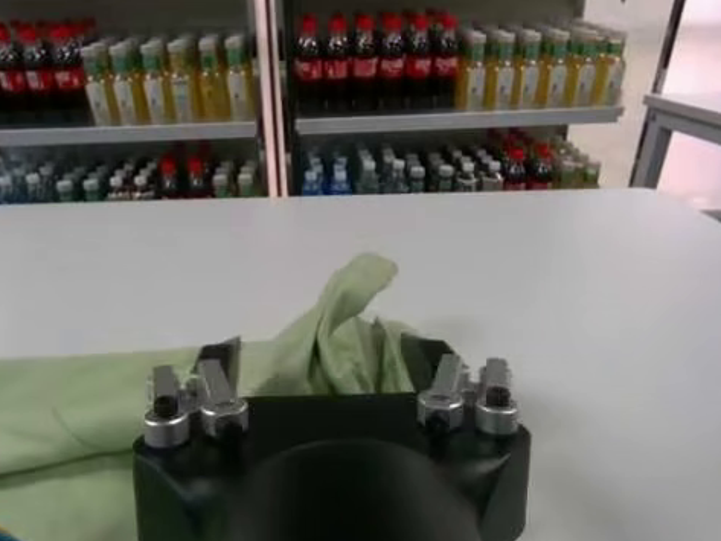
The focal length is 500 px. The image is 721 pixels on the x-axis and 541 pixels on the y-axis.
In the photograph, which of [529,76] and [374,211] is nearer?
[374,211]

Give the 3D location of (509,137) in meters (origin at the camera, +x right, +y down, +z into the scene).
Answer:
(0.441, -0.394, 1.506)

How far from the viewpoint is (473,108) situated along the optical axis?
1314mm

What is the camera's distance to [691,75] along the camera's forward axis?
188.8 cm

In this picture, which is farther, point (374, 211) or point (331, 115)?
point (331, 115)

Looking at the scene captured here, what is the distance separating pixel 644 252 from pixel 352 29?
104.7 centimetres

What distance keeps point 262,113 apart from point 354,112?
0.830ft

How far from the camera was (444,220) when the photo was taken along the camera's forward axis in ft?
1.697

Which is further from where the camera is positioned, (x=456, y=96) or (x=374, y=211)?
(x=456, y=96)

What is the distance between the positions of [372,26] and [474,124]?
35.7 cm

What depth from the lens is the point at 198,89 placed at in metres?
1.260

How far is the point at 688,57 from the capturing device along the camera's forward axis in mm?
1856

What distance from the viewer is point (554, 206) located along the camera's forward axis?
549mm

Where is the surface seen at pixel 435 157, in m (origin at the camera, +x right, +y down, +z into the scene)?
(0.213, -0.325, 1.452)

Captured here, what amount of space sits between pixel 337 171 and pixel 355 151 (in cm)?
15.4

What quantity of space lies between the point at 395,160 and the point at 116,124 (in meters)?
0.738

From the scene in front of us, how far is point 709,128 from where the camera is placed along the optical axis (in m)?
0.992

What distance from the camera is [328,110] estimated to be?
130.0cm

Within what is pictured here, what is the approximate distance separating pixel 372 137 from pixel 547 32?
1.772 feet

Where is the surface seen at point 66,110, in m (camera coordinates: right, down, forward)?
(-0.764, -0.415, 1.246)

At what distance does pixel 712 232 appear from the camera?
49.1cm
